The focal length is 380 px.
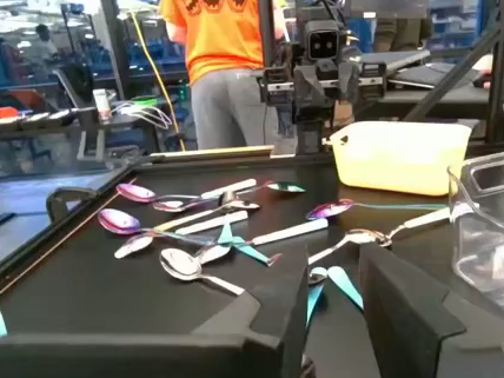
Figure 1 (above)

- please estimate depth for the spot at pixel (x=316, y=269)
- 39.7 cm
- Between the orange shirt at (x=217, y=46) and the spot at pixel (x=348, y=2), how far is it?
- 67.1 cm
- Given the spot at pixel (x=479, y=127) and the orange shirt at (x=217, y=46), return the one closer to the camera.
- the spot at pixel (x=479, y=127)
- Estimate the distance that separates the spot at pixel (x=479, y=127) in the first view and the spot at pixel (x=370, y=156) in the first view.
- 43.4 cm
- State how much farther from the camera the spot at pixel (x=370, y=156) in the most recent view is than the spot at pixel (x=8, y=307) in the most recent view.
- 14.5 cm
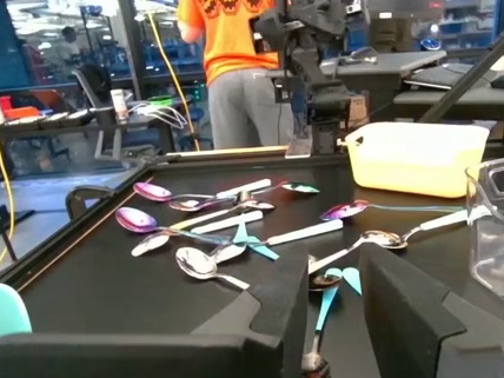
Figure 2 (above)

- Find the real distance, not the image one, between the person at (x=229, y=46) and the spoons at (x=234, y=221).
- 119.6 cm
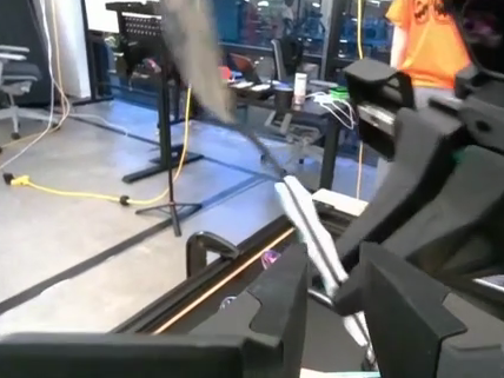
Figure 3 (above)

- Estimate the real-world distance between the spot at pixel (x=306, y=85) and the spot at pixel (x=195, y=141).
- 192.7 cm
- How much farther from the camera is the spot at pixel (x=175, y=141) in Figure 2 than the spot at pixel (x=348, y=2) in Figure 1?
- 144.5 cm
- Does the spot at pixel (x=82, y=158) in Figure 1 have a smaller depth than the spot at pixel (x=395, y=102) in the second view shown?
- no
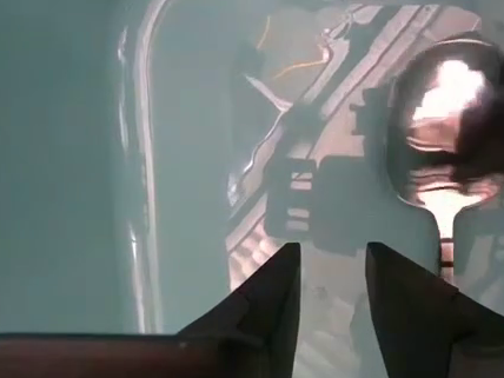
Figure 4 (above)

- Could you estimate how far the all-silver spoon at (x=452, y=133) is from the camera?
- 10.5 cm
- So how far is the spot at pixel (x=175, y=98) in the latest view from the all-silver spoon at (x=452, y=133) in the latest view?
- 9.3 cm
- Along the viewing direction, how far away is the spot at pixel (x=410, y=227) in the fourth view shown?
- 12.0 cm
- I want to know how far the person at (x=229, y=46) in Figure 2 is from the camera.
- 155.6 cm
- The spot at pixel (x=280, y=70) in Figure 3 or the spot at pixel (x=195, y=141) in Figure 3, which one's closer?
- the spot at pixel (x=280, y=70) in Figure 3
